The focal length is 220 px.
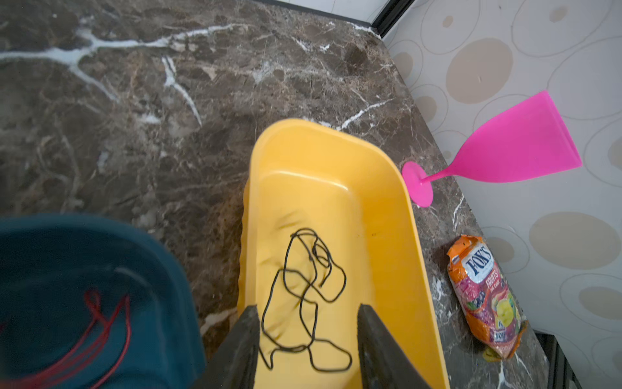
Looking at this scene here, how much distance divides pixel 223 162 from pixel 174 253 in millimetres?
82

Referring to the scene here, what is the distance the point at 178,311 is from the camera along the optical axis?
105mm

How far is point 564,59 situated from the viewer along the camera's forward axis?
337 mm

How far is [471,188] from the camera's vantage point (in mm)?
478

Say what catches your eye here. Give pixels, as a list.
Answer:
- black cable (302, 286)

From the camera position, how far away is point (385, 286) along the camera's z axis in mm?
221

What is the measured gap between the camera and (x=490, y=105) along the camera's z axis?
1.369 ft

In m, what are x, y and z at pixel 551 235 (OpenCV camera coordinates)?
(0.455, 0.072, 0.407)

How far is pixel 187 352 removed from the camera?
100 millimetres

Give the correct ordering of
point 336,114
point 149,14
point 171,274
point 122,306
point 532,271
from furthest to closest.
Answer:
1. point 532,271
2. point 336,114
3. point 149,14
4. point 122,306
5. point 171,274

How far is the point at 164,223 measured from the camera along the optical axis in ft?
0.530

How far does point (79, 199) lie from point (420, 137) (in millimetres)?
464

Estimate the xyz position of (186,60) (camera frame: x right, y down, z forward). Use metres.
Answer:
(-0.120, -0.123, 0.214)

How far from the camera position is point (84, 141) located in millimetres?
153

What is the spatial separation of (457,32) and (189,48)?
18.98 inches

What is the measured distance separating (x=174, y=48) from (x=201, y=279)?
20.4cm

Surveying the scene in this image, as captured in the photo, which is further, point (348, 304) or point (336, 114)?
point (336, 114)

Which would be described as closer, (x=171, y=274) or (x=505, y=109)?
(x=171, y=274)
